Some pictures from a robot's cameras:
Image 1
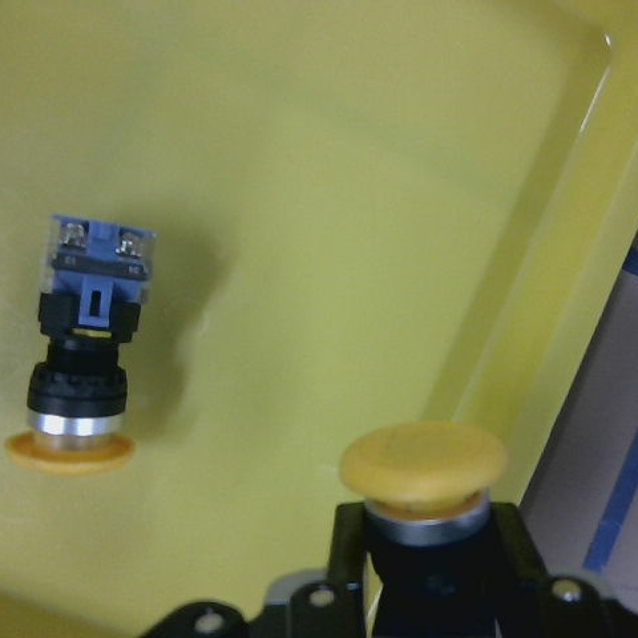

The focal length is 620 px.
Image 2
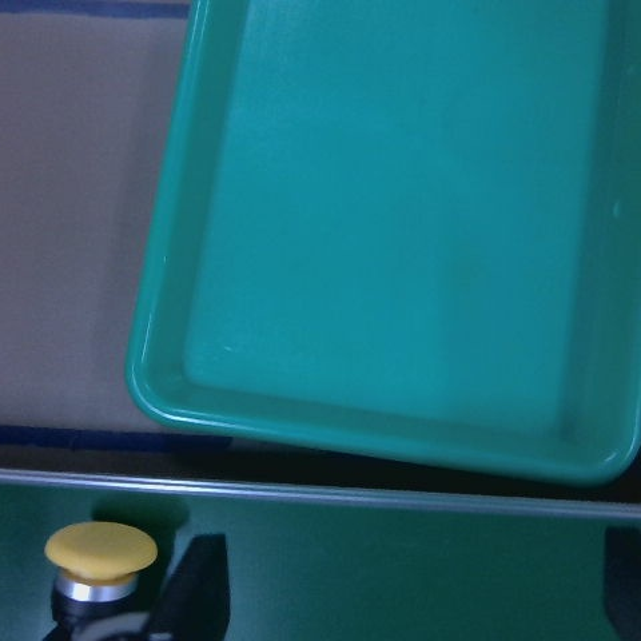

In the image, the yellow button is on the left.
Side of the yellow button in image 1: right.
